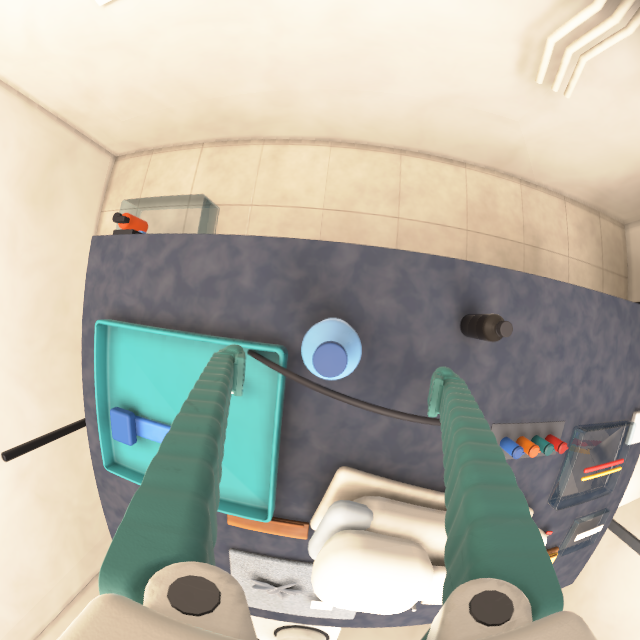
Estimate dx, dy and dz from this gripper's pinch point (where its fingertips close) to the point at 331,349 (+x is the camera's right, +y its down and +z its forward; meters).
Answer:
(-0.007, -0.033, -0.019)

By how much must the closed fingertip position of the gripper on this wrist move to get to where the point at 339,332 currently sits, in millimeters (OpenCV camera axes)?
(3, -47, 32)

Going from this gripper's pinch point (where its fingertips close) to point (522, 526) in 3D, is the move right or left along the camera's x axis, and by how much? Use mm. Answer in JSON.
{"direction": "right", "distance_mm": 38}

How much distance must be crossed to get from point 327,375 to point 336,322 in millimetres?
86

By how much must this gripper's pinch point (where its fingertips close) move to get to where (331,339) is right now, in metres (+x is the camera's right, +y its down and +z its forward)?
(-0.006, -0.040, 0.017)

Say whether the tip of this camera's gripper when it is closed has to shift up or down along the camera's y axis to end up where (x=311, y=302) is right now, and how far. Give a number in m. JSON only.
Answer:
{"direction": "up", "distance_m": 0.091}

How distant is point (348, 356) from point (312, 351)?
0.131 ft

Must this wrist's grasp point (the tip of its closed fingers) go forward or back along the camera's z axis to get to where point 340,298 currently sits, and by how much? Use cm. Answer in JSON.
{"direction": "forward", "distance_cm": 20.8}

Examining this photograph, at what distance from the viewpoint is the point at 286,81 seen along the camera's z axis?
798 mm

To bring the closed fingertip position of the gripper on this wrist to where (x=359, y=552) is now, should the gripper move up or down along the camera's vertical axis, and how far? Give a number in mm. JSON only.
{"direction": "down", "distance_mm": 248}

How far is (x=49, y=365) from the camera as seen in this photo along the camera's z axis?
40.56 inches

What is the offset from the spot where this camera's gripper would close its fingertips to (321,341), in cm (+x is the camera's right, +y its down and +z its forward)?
(-1.7, -3.8, 1.9)

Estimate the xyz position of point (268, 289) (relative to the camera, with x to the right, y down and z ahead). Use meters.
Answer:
(-0.091, -0.054, 0.512)

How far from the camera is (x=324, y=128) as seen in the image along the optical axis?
3.614 feet

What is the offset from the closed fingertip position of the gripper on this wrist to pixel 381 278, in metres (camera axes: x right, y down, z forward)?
(0.089, -0.133, 0.204)

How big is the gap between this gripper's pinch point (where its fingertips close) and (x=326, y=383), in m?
0.22

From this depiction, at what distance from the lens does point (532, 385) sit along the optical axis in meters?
0.49

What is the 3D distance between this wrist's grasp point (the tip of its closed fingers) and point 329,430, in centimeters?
25.7

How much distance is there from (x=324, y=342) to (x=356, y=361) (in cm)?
6.6

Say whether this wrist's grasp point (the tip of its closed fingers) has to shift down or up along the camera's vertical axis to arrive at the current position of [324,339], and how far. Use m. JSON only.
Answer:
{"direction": "up", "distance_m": 0.040}
